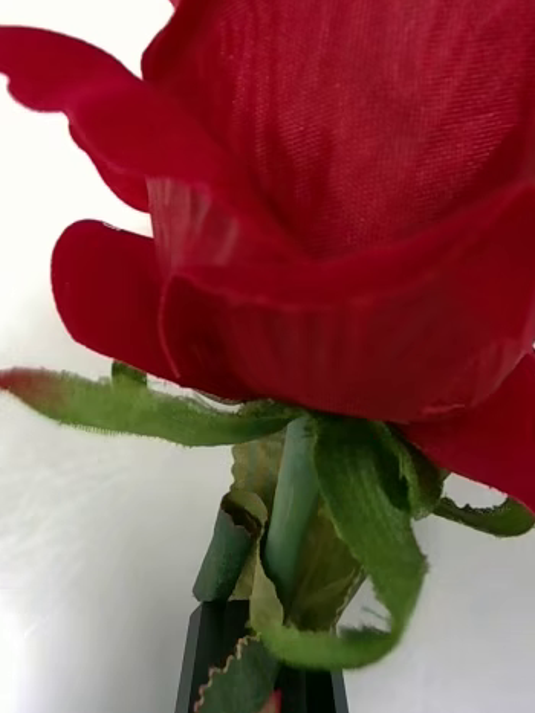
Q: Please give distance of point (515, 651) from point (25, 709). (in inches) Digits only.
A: 4.1
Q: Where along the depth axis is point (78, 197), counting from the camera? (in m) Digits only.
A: 0.132
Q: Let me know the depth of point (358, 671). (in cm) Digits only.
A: 12.9
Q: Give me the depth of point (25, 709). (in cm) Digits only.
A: 11.8
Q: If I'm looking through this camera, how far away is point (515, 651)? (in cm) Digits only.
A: 13.9
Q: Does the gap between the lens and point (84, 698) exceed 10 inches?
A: no
